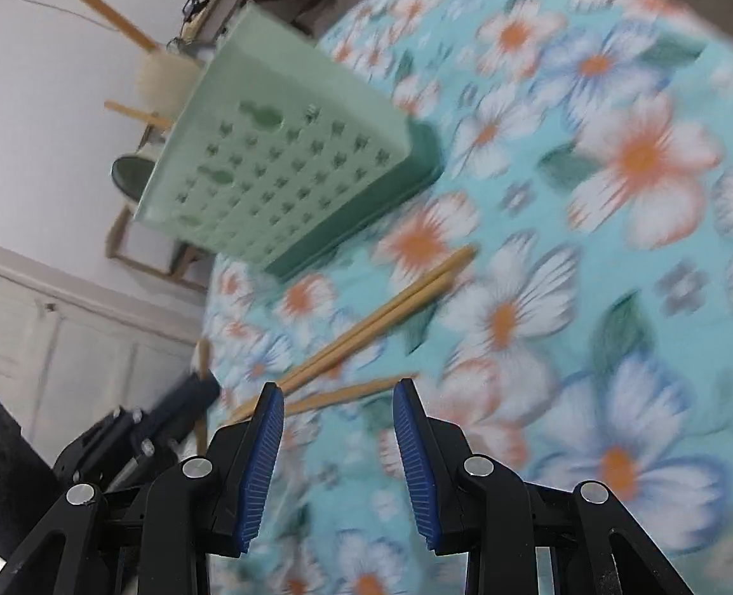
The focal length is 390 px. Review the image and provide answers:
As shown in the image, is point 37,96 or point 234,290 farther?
point 37,96

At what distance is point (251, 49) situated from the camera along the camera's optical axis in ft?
0.48

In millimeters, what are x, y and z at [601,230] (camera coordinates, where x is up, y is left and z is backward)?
(25, -87, -124)

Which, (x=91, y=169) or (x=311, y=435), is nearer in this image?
(x=311, y=435)

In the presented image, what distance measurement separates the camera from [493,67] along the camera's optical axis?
19.0cm

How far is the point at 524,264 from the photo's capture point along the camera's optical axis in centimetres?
14.8

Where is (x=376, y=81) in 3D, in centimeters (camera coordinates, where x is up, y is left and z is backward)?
(18.1, -1.1, -29.4)

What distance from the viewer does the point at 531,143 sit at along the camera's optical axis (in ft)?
0.52

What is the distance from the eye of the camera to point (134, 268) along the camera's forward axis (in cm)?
134.5

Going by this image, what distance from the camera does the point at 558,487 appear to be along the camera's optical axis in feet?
0.35

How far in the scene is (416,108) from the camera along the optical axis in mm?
246

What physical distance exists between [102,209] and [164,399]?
1674 millimetres

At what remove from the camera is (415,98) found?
0.818 feet

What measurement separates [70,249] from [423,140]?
5.350 ft

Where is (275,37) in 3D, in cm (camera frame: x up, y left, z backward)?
(13.1, 4.3, -16.1)

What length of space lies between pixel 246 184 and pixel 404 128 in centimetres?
10.2

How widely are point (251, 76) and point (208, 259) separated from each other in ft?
5.52

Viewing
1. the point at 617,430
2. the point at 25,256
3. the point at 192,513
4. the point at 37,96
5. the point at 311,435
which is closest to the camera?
the point at 192,513

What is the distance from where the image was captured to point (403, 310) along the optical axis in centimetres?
19.1

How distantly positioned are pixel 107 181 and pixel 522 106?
1.85 m

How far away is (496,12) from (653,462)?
0.840 feet

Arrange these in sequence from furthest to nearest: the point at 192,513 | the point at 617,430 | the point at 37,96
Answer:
the point at 37,96 → the point at 617,430 → the point at 192,513
